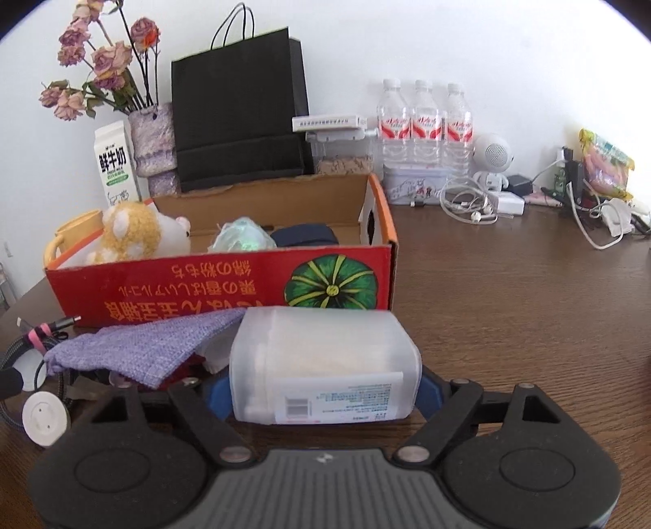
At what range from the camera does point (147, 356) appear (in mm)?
125

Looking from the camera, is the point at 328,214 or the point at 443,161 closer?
the point at 328,214

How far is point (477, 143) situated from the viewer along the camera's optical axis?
48.3 centimetres

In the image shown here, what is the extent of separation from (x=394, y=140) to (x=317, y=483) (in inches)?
22.36

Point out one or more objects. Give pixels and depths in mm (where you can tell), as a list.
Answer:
- red cardboard box (204, 285): 196 mm
- white disc (43, 415)
- translucent white plastic jar (326, 362): 112 mm
- small speaker (492, 153): 468 mm

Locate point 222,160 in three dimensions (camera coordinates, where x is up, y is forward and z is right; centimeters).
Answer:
(24.9, 50.6, -19.4)

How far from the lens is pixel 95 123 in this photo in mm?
560

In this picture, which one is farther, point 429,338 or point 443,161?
point 443,161

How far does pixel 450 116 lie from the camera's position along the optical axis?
46.9 cm

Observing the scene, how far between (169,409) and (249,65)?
0.549 m

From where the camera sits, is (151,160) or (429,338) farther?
(151,160)

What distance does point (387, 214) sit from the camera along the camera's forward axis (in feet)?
0.709

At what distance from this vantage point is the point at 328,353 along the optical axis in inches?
4.58

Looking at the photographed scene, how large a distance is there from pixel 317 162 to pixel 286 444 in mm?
469

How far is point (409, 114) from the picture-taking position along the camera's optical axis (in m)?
0.483

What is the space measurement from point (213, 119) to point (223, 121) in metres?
0.023

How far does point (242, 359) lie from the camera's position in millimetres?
110

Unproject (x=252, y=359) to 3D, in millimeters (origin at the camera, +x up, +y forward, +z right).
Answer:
(-25, 111, -28)
